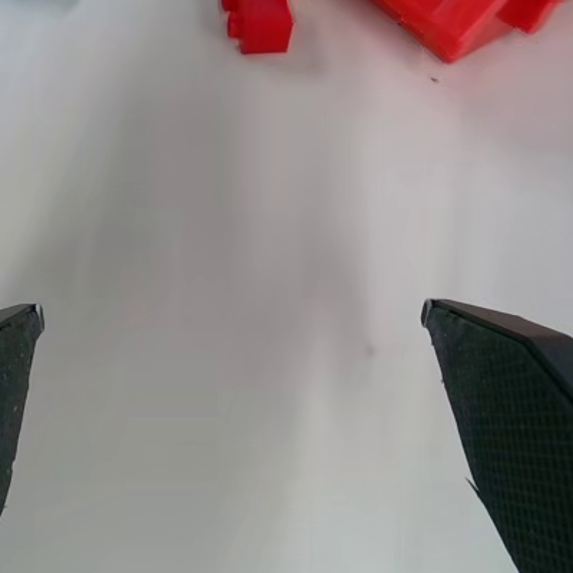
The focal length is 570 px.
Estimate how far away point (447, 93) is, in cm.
22.4
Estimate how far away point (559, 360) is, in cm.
7.1
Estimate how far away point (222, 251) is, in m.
0.186
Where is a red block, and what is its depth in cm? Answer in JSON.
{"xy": [261, 20], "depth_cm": 21.2}
